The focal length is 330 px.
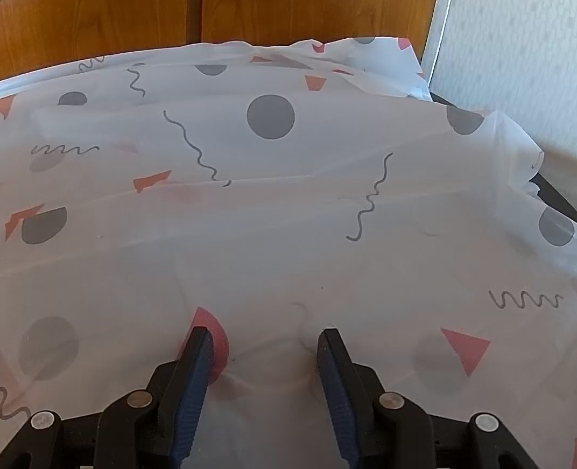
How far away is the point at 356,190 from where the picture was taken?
0.661 ft

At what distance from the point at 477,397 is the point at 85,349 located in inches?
6.44

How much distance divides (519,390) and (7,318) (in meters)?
0.239

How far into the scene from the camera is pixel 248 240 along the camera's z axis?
0.162 metres

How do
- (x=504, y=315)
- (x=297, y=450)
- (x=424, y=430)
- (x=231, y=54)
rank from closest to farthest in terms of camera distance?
(x=424, y=430) < (x=297, y=450) < (x=504, y=315) < (x=231, y=54)

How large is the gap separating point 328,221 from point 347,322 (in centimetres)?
6.2

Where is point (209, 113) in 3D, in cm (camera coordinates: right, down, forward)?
(-5.2, -8.2, 20.9)

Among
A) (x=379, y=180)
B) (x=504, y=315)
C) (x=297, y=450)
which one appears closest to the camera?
(x=297, y=450)

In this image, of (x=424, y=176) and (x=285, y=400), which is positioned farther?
(x=424, y=176)

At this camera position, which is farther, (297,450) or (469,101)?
(469,101)

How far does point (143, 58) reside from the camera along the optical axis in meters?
0.336

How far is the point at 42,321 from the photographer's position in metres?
0.110

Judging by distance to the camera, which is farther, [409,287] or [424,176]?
[424,176]

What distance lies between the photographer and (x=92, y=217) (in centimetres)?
15.8

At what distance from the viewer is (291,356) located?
0.120 m

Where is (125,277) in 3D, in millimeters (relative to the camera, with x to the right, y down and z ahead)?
(-73, 19, 135)

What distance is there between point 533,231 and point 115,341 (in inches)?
10.29

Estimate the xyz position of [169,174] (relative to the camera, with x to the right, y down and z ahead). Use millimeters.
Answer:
(-74, -38, 197)

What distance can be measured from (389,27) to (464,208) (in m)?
0.389

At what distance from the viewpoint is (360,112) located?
20.4cm

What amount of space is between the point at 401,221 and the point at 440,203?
4.1 cm

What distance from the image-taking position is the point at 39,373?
0.094m

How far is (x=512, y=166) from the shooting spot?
197 millimetres
